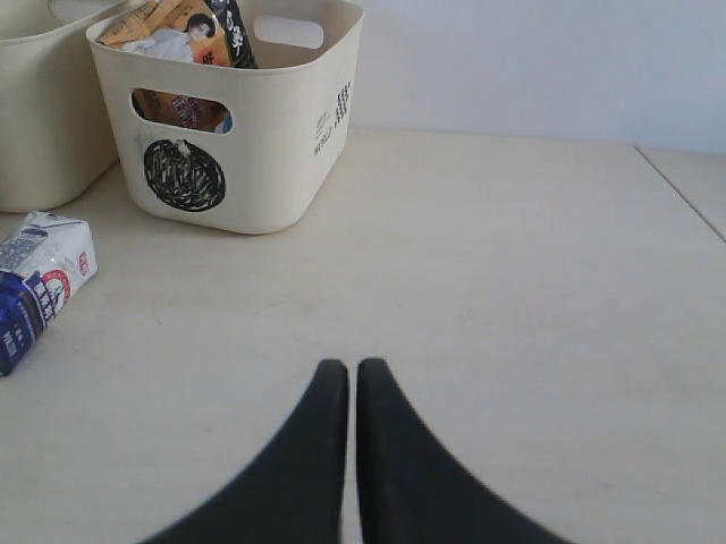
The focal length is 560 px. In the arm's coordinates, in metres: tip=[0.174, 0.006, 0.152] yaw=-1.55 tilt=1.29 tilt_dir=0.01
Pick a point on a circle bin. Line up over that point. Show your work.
Circle bin: at (266, 169)
Spot straight below the gripper: below the image
Error right in the image: about -0.064 m
Error up in the image: about 0.297 m
Image right, in the arm's axes = (cos(yaw), sin(yaw)) = (cos(-1.55), sin(-1.55)) = (0.021, -1.000)
Image up, in the arm's axes = (-sin(yaw), cos(yaw)) = (1.000, 0.021)
Move = error right * image right + error up * image up = -0.064 * (0.021, -1.000) + 0.297 * (1.000, 0.021) = (0.296, 0.070) m
Target = tip + move = (0.174, 0.006) + (0.296, 0.070) = (0.470, 0.076) m
Distance to move = sqrt(0.296^2 + 0.070^2) = 0.304 m
Lined up to begin with (within 0.02 m)? 0.304 >= 0.02, so no
